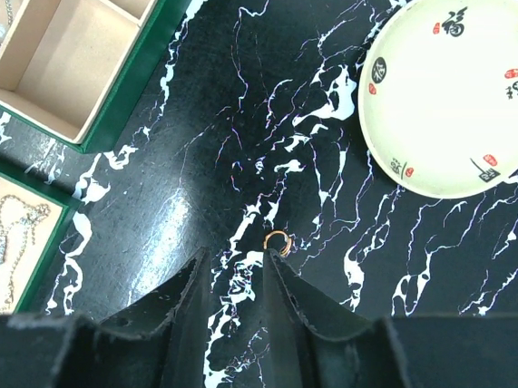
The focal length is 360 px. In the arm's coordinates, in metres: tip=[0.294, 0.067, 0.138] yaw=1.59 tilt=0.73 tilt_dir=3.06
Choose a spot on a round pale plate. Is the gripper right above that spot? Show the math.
Round pale plate: at (443, 90)
Going straight down, the gripper lands at: (224, 210)
Gap right in the picture ≈ 0.170 m
Gap up in the picture ≈ 0.091 m
Picture right, in the arm's axes = (cos(yaw), sin(yaw)) = (cos(1.59), sin(1.59)) = (-0.019, 1.000)
Picture up, in the arm's axes = (-sin(yaw), cos(yaw)) = (-1.000, -0.019)
Move = gap right × picture right + gap up × picture up = 0.170 × (-0.019, 1.000) + 0.091 × (-1.000, -0.019) = (-0.094, 0.168) m
New position = tip + move = (0.294, 0.067) + (-0.094, 0.168) = (0.200, 0.235) m
Length of the move = √((-0.094)² + 0.168²) = 0.193 m
Lined up (within 0.02 m)? 0.193 ≥ 0.02, so no
